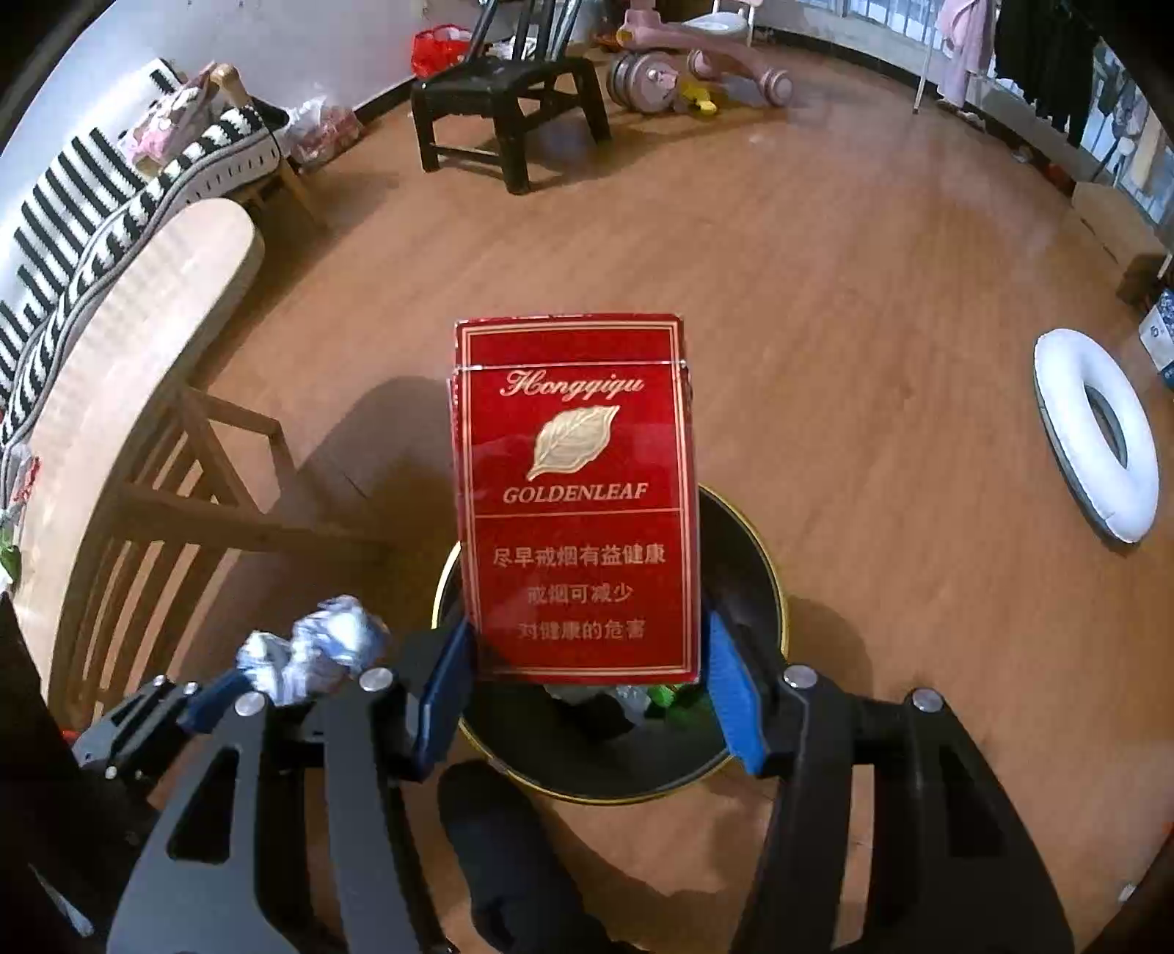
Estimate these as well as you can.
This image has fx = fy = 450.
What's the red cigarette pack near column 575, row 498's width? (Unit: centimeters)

5.7

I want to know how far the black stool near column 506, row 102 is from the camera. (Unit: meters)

0.682

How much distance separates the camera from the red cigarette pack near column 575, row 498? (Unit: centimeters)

10.3

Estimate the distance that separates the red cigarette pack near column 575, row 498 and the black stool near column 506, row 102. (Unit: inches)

39.4

